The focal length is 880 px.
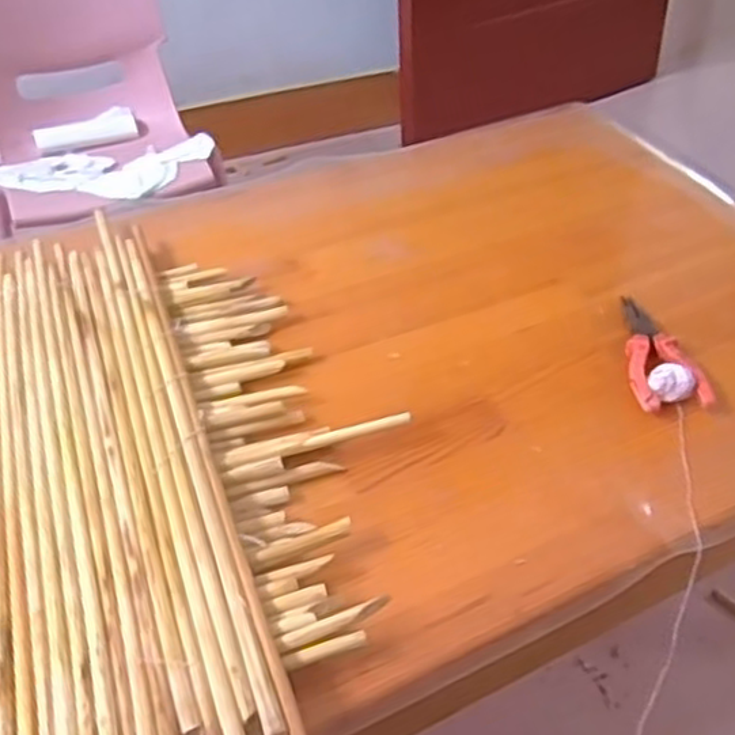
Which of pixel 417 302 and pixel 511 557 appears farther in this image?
pixel 417 302

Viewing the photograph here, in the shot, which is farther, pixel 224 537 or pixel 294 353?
pixel 294 353

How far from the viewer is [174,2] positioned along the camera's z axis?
5.603 ft

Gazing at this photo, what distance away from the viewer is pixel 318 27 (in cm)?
175.7

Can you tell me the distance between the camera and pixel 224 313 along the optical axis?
2.453 feet

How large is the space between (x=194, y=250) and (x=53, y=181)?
48.8 centimetres

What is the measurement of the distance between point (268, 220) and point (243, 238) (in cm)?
3.6

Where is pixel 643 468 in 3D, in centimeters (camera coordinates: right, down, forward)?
(19.8, 7.2, 61.6)

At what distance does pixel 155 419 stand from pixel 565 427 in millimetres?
297

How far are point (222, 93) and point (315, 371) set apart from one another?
1278 millimetres

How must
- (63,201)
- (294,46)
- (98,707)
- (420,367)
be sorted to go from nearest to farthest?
1. (98,707)
2. (420,367)
3. (63,201)
4. (294,46)

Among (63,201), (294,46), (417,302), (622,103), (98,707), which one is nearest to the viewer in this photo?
(98,707)

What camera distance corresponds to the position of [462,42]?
1631mm

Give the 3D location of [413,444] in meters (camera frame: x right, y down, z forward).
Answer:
(0.034, 0.056, 0.642)

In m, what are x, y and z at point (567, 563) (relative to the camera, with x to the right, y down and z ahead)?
(0.129, 0.127, 0.562)

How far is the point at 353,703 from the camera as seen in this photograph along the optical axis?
504mm

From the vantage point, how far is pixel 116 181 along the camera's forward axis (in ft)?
3.97

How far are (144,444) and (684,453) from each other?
1.250 feet

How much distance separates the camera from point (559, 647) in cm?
57.5

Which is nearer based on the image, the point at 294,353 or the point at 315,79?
the point at 294,353

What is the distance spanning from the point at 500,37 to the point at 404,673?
1.45 m

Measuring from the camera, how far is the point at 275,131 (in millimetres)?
1885

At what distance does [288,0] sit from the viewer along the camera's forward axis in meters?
1.73
